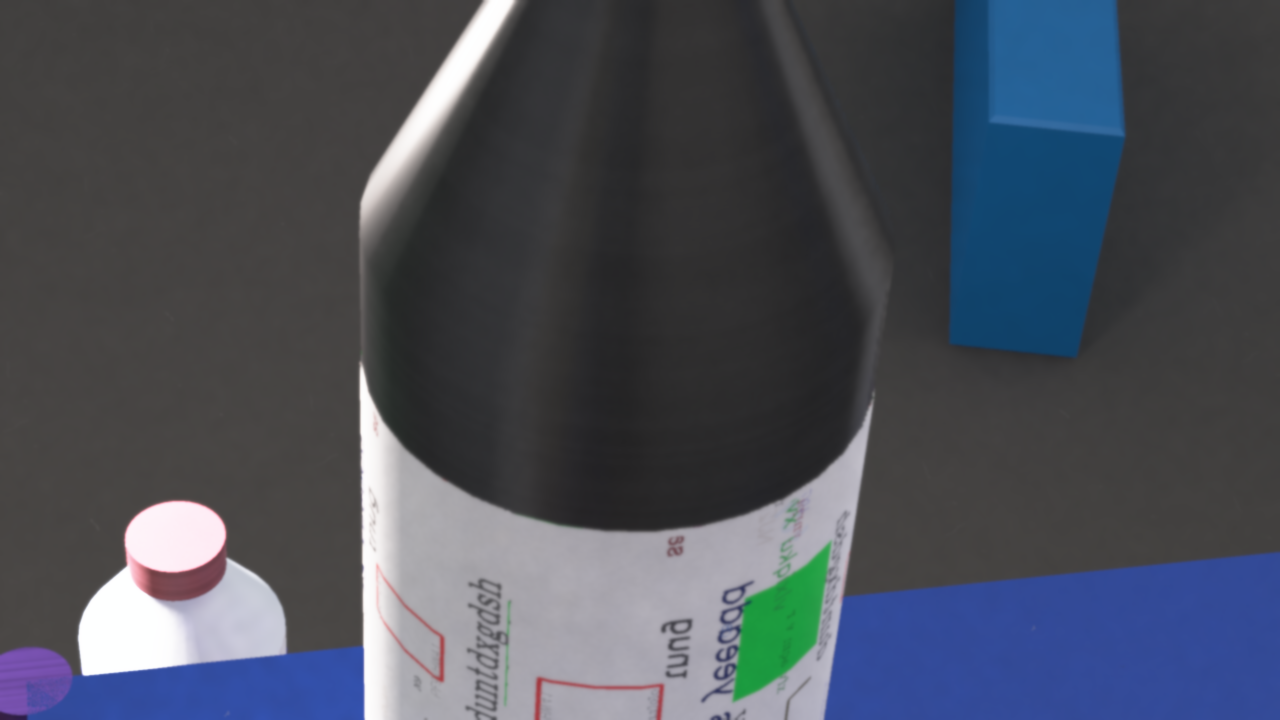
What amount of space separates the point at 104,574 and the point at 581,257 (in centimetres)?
160.9

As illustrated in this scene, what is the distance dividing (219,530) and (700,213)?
53.1cm

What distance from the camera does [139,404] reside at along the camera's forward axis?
2006mm

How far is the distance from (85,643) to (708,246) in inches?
22.09

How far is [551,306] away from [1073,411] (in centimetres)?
177.8

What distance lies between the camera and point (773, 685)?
36.5cm

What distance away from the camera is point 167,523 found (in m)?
0.82

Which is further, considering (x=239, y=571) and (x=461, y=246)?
(x=239, y=571)

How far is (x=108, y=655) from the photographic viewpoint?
0.83 meters

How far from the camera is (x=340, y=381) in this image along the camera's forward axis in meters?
2.04

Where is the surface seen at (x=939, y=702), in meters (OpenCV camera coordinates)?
(0.055, 0.063, 0.491)

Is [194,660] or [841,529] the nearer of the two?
[841,529]

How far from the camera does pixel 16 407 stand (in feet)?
6.55

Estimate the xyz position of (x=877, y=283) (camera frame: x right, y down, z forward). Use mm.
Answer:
(30, -10, 335)

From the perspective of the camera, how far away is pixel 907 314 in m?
2.14

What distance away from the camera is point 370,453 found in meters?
0.36

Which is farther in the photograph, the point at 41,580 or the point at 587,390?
the point at 41,580

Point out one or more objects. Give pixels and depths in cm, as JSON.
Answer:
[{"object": "bottle", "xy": [179, 599], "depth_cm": 81.6}]
